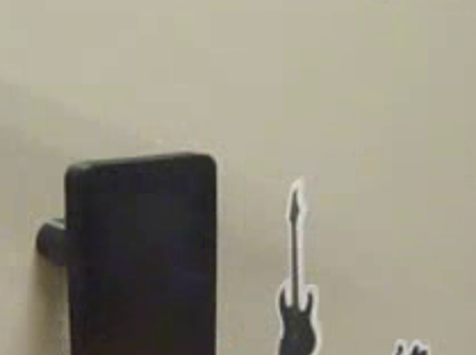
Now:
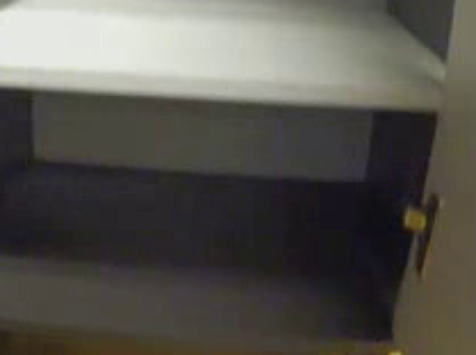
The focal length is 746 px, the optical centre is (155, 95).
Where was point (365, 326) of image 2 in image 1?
out of view
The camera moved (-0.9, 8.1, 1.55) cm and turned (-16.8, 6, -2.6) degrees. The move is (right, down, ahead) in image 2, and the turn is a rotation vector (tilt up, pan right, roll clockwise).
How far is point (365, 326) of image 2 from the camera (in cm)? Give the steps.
Same point in image 1: out of view, so can't triangulate
Depth ≈ 26.5 cm
